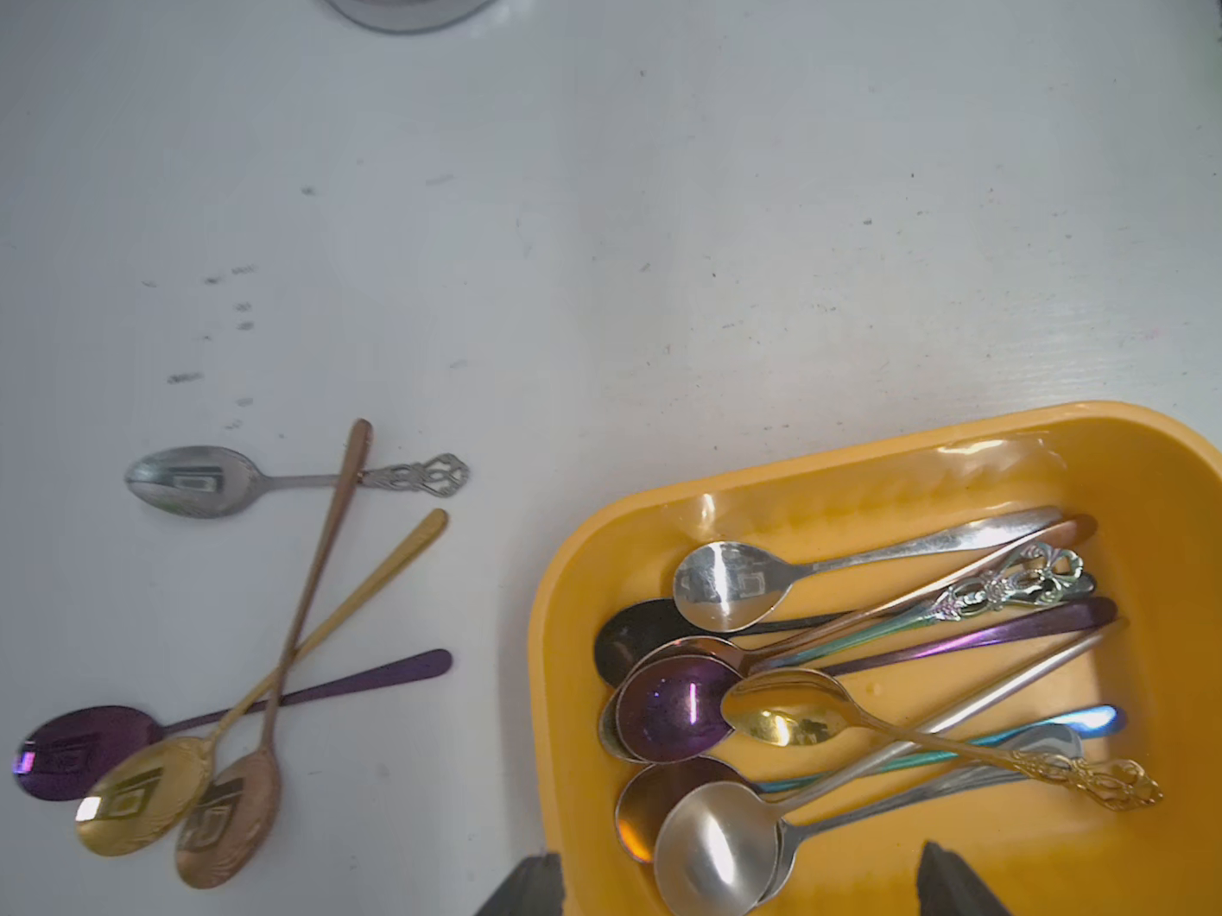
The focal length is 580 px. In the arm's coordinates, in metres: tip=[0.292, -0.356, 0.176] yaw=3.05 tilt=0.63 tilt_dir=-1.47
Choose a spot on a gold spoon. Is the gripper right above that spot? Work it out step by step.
Gold spoon: at (791, 723)
Where the gripper would land: (748, 721)
Offset right in the image ≈ 0.017 m
Offset up in the image ≈ -0.001 m
Image right, in the arm's axes = (cos(yaw), sin(yaw)) = (cos(3.05), sin(3.05)) = (-0.996, 0.091)
Image up, in the arm's axes = (-sin(yaw), cos(yaw)) = (-0.091, -0.996)
Move = offset right × image right + offset up × image up = 0.017 × (-0.996, 0.091) + (-0.001) × (-0.091, -0.996) = (-0.017, 0.003) m
Goal = tip + move = (0.292, -0.356) + (-0.017, 0.003) = (0.275, -0.353) m
Length of the move = √((-0.017)² + 0.003²) = 0.017 m
Lined up (within 0.02 m)? 0.017 < 0.02, so yes
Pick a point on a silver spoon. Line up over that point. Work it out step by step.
Silver spoon: at (190, 478)
Where the gripper would land: (748, 721)
Offset right in the image ≈ -0.281 m
Offset up in the image ≈ 0.105 m
Image right, in the arm's axes = (cos(yaw), sin(yaw)) = (cos(3.05), sin(3.05)) = (-0.996, 0.091)
Image up, in the arm's axes = (-sin(yaw), cos(yaw)) = (-0.091, -0.996)
Move = offset right × image right + offset up × image up = -0.281 × (-0.996, 0.091) + 0.105 × (-0.091, -0.996) = (0.270, -0.130) m
Goal = tip + move = (0.292, -0.356) + (0.270, -0.130) = (0.562, -0.486) m
Length of the move = √(0.270² + (-0.130)²) = 0.300 m
Lined up to begin with (within 0.02 m)? 0.300 ≥ 0.02, so no
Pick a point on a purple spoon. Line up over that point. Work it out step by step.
Purple spoon: at (78, 751)
Where the gripper would land: (748, 721)
Offset right in the image ≈ -0.325 m
Offset up in the image ≈ -0.019 m
Image right, in the arm's axes = (cos(yaw), sin(yaw)) = (cos(3.05), sin(3.05)) = (-0.996, 0.091)
Image up, in the arm's axes = (-sin(yaw), cos(yaw)) = (-0.091, -0.996)
Move = offset right × image right + offset up × image up = -0.325 × (-0.996, 0.091) + (-0.019) × (-0.091, -0.996) = (0.325, -0.011) m
Goal = tip + move = (0.292, -0.356) + (0.325, -0.011) = (0.617, -0.367) m
Length of the move = √(0.325² + (-0.011)²) = 0.325 m
Lined up to begin with (within 0.02 m)? 0.325 ≥ 0.02, so no
